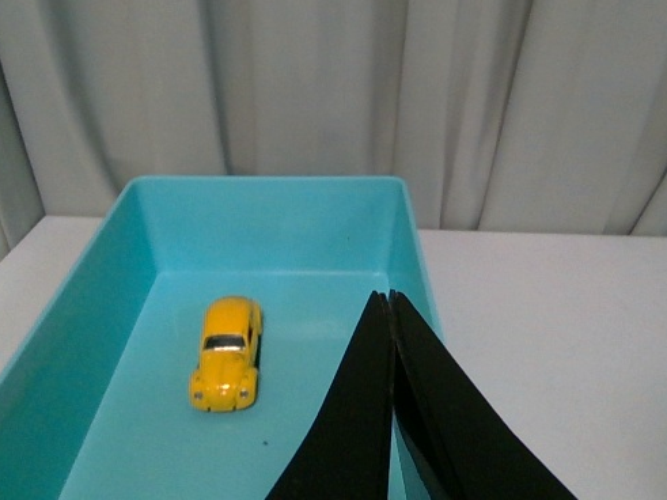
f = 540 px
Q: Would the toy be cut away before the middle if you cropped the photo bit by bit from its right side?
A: No
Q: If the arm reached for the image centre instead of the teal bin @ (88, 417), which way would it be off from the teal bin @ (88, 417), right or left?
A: Right
